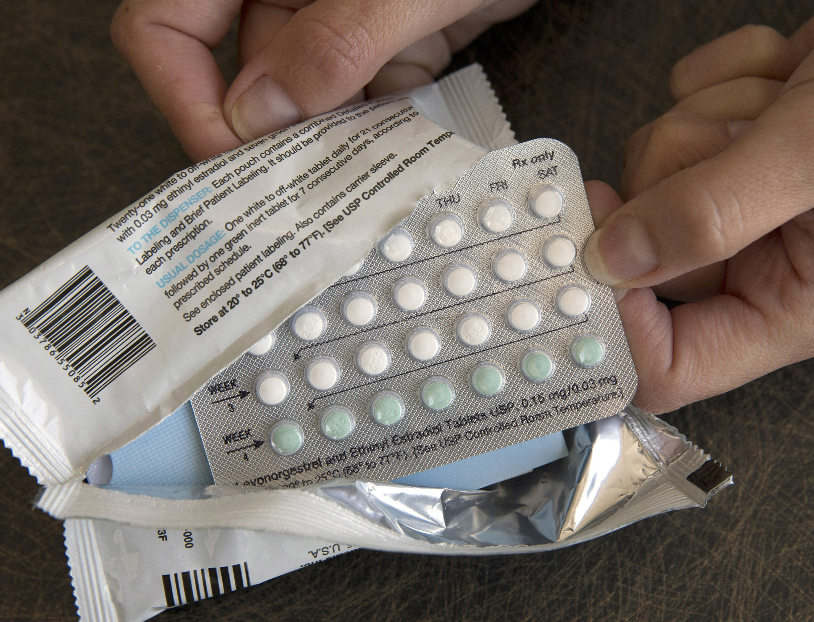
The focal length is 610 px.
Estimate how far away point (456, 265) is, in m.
0.107
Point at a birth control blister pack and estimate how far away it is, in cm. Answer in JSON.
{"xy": [432, 340], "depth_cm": 10.6}
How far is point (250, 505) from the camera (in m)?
0.087
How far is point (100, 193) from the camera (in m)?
0.142
